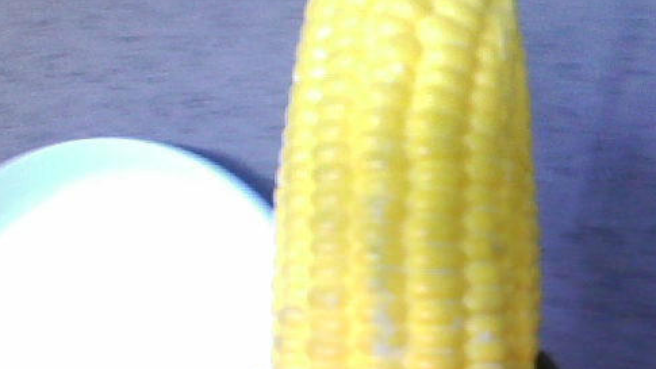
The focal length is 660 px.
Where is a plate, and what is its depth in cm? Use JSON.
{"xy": [121, 252], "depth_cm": 26.4}
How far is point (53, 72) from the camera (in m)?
0.294
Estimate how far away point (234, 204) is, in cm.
24.5
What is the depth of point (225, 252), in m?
0.250
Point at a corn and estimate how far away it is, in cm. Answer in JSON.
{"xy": [406, 296], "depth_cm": 9.3}
